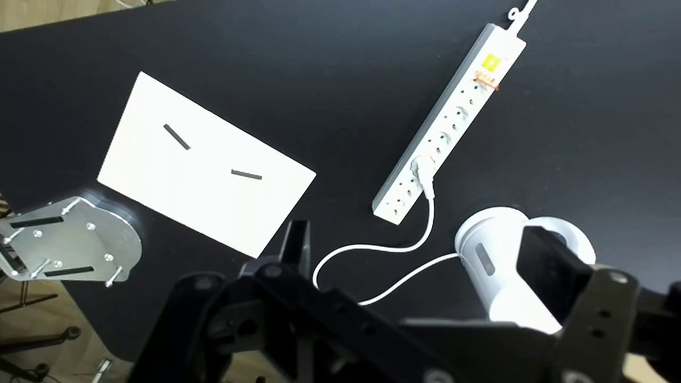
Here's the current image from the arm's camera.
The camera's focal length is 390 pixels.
At what distance from the camera does the surface at <67, 205> appear? [centimeters] Answer: 66.6 cm
How far away does the surface at <204, 171> sit from the point where this was shot? [centimeters] Answer: 64.7 cm
How far away does the surface at <442, 18> sit from the point where this was shot? [centimeters] Answer: 53.6 cm
Determine whether the table located at <585, 133> is positioned at a distance of less than 30 cm from the camera. Answer: Nope
